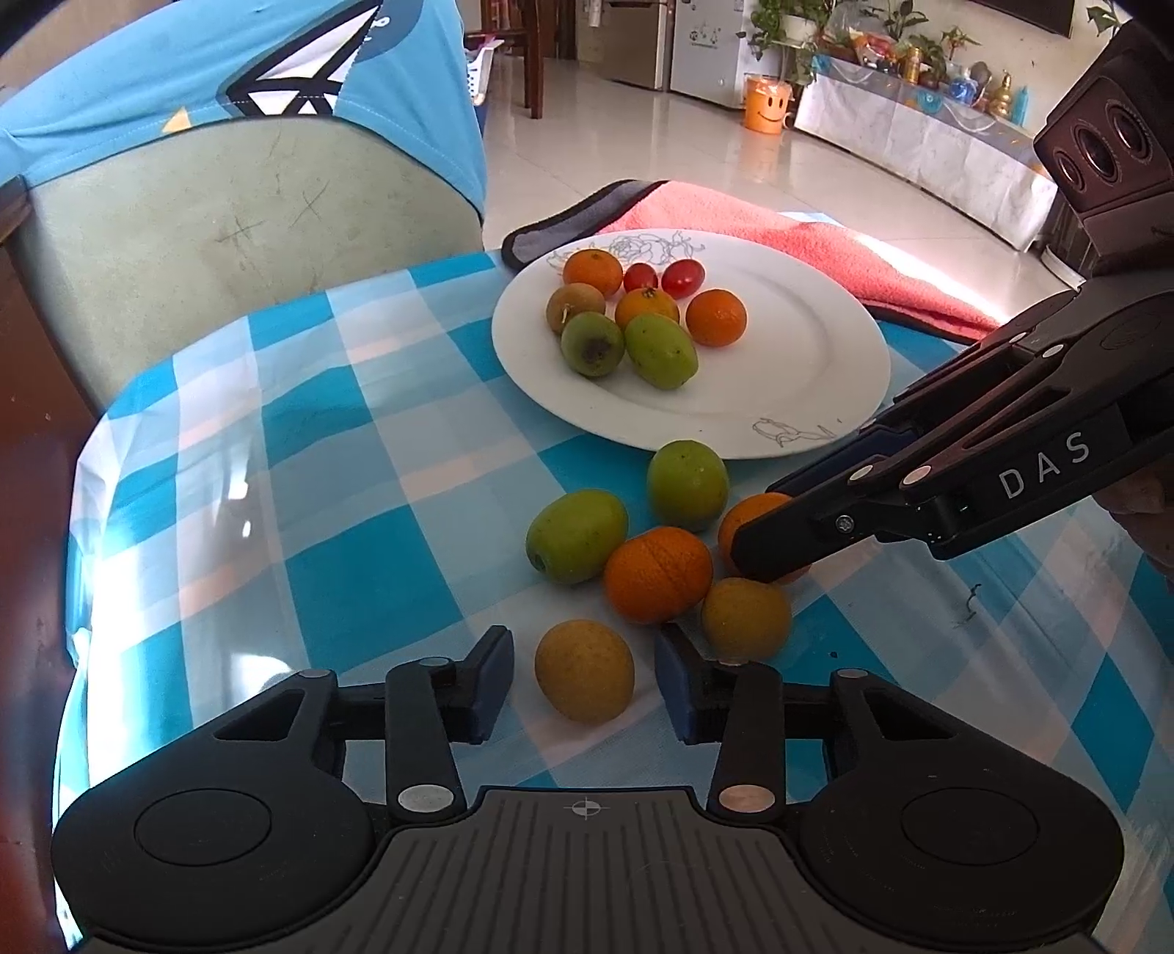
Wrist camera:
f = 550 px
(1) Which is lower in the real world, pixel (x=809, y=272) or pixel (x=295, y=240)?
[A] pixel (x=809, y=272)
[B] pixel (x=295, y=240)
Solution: A
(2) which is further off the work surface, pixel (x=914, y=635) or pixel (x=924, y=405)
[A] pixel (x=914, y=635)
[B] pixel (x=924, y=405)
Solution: B
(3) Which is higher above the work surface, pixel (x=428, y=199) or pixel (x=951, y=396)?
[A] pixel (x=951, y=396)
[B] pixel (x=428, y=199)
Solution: A
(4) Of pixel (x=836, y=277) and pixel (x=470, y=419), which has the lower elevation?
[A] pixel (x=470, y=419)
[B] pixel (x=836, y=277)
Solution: A
